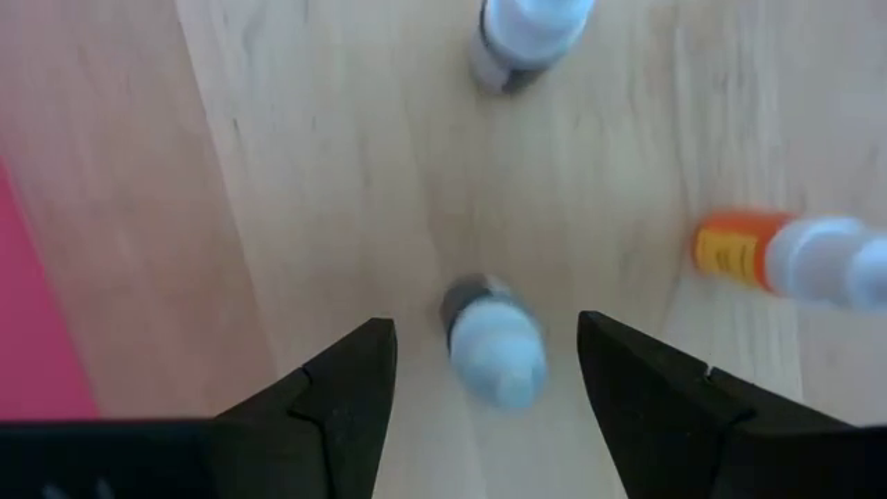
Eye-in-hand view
<question>teleop check: sideways distance from claw to the tiny whitish food coloring bottle at pixel (811,258)? Give it in centimeters.</question>
<answer>right by 5.8</answer>
<question>Identify whether the end effector should move up or down in the wrist image to point at the tiny whitish food coloring bottle at pixel (811,258).</question>
<answer>up</answer>
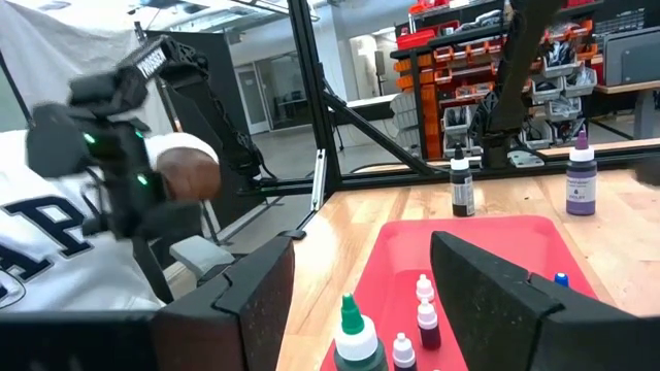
<question>teleop check: sideways distance from claw to the tray at pixel (521,238)? Give it in centimeters.</question>
<answer>right by 20.9</answer>
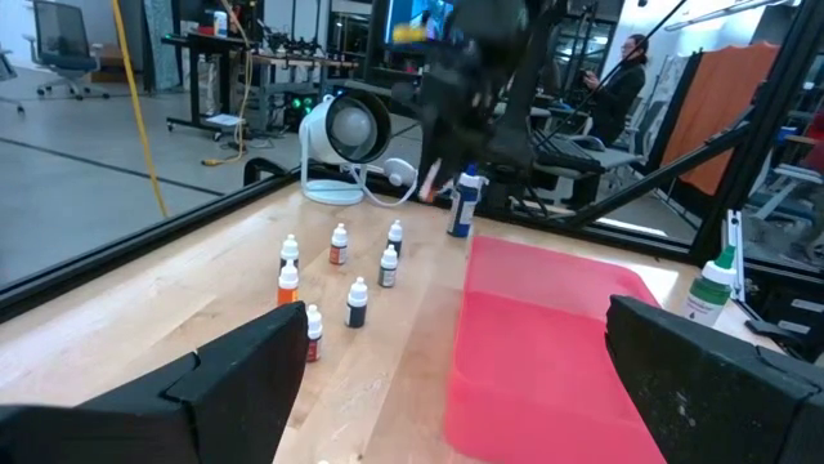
<question>teleop check: sideways distance from claw to the white cap at pixel (287,282)? Give it in centimeters.</question>
<answer>left by 12.8</answer>
